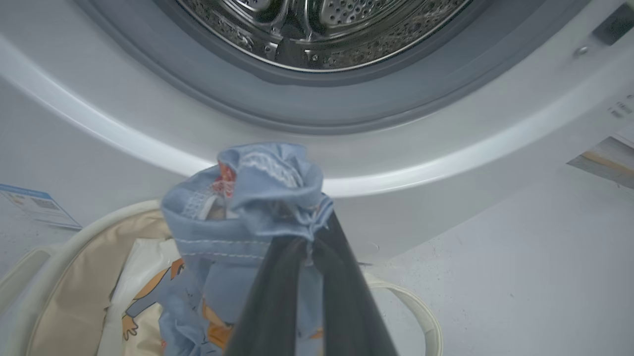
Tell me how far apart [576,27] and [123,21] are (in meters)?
0.315

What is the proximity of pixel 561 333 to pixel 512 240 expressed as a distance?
283 mm

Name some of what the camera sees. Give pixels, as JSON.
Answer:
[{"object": "drum", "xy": [317, 29]}]

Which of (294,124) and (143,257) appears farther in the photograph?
(143,257)

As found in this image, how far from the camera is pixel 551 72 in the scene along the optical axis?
17.7 centimetres

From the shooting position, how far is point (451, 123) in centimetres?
22.2

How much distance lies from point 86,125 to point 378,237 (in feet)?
1.226

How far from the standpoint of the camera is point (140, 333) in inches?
9.35

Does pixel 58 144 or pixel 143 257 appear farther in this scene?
pixel 143 257

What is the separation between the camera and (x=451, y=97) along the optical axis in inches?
7.63

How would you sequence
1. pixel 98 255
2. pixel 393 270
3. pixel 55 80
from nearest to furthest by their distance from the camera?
1. pixel 55 80
2. pixel 98 255
3. pixel 393 270

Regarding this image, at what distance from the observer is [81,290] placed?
0.236 m

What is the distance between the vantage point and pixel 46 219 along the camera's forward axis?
328 mm

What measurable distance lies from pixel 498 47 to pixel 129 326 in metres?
0.411

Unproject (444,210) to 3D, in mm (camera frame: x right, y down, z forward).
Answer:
(169, 50, 317)

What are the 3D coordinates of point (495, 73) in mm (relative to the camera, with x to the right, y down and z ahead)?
(136, -75, 179)

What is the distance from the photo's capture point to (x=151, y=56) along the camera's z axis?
0.186 meters

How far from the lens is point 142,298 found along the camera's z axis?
0.846 feet
